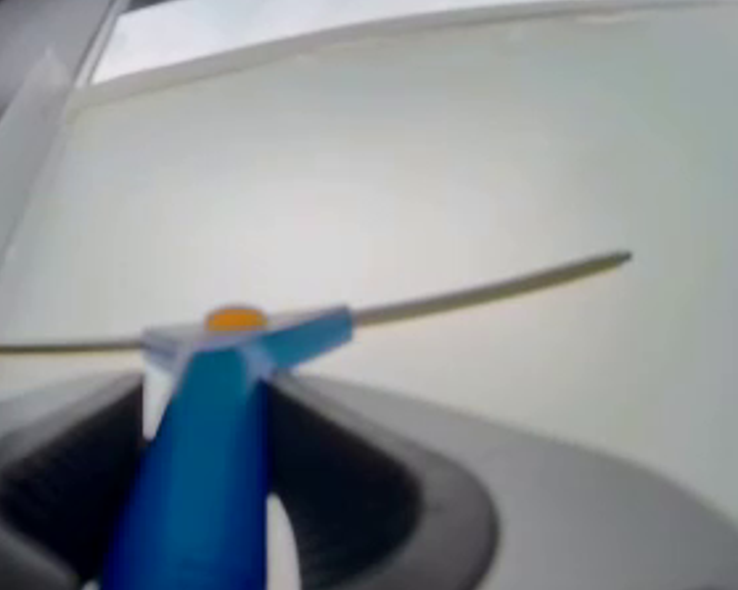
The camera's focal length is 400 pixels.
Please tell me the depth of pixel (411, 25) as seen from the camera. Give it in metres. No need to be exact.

0.30 metres

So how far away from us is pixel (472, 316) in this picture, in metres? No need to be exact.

0.20 metres

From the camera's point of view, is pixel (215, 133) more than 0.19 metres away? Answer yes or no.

yes

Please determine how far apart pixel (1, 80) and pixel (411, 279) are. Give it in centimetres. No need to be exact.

31 centimetres

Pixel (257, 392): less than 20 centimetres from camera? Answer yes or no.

yes

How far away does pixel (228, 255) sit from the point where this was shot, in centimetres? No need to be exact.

20 centimetres

